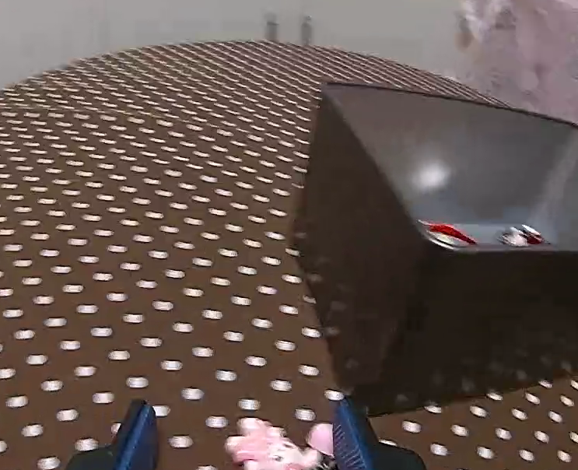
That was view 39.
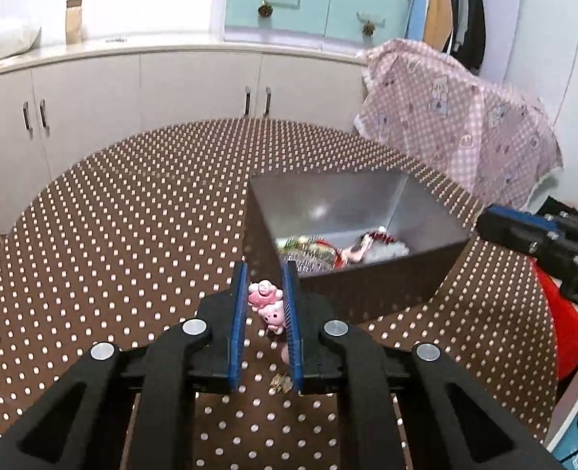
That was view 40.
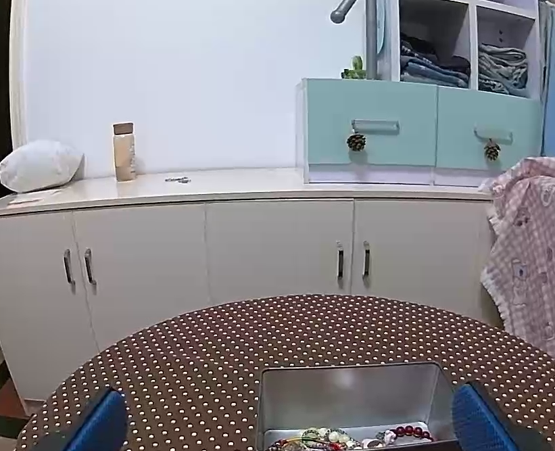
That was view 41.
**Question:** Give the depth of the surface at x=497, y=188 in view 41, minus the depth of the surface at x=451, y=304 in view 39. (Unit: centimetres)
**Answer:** 93 centimetres

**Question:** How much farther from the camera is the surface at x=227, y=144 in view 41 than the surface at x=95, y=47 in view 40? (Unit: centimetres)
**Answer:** 80 centimetres

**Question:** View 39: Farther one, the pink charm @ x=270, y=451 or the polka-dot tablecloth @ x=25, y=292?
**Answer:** The polka-dot tablecloth

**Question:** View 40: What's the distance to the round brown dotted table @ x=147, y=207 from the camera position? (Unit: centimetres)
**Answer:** Approx. 26 centimetres

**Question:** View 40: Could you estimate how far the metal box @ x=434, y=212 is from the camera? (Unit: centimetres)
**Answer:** Approx. 22 centimetres

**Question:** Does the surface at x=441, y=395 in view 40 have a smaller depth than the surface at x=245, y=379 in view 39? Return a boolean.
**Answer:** True

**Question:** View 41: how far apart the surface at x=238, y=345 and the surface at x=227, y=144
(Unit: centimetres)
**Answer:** Approx. 111 centimetres

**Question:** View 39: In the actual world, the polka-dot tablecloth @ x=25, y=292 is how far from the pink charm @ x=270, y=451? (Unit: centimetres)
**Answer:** Approx. 10 centimetres

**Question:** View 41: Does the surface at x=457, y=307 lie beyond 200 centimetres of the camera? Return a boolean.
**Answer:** False

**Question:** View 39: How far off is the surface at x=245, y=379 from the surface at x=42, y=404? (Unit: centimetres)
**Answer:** Approx. 6 centimetres

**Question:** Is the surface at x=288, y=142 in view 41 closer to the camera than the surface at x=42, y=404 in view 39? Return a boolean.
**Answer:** False

